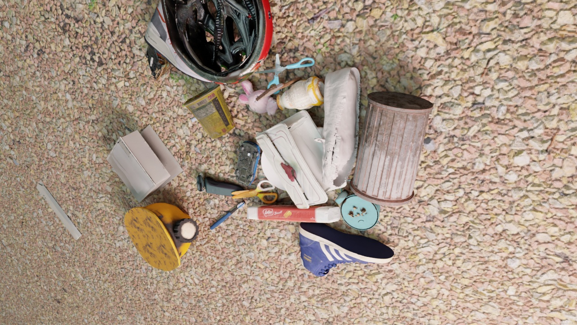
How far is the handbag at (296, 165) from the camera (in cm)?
92.2
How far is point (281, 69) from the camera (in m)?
0.884
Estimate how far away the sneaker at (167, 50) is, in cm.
95.8
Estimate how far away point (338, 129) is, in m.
0.809
